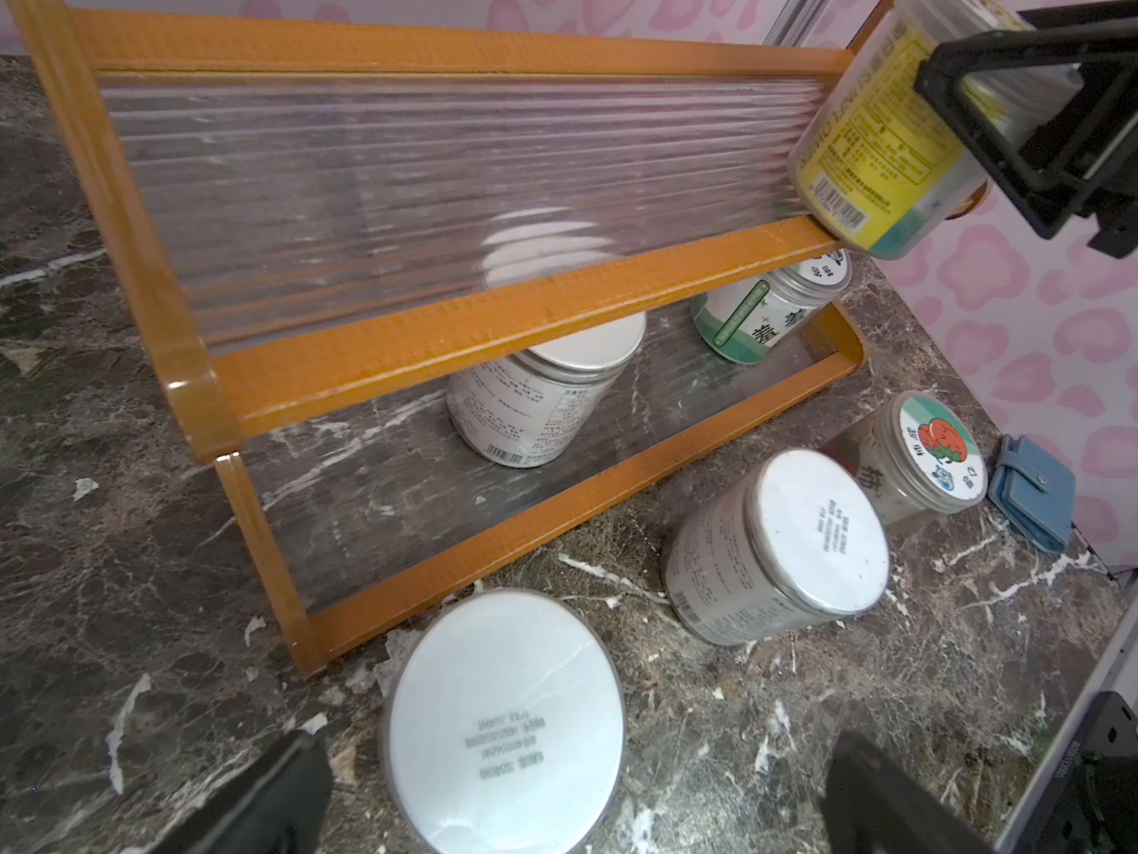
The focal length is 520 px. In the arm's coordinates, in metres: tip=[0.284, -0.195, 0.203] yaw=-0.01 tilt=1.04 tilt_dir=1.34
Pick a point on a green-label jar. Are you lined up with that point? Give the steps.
Green-label jar: at (755, 316)
Going straight down, the gripper lands at: (477, 772)
Gap right in the picture ≈ 0.191 m
Gap up in the picture ≈ 0.282 m
Picture right, in the arm's axes = (cos(yaw), sin(yaw)) = (cos(-0.01), sin(-0.01)) = (1.000, -0.010)
Picture up, in the arm's axes = (-sin(yaw), cos(yaw)) = (0.010, 1.000)
Move = gap right × picture right + gap up × picture up = 0.191 × (1.000, -0.010) + 0.282 × (0.010, 1.000) = (0.194, 0.280) m
Goal = tip + move = (0.284, -0.195) + (0.194, 0.280) = (0.478, 0.085) m
Distance to move = √(0.194² + 0.280²) = 0.341 m
Lined up (within 0.02 m)? 0.341 ≥ 0.02, so no
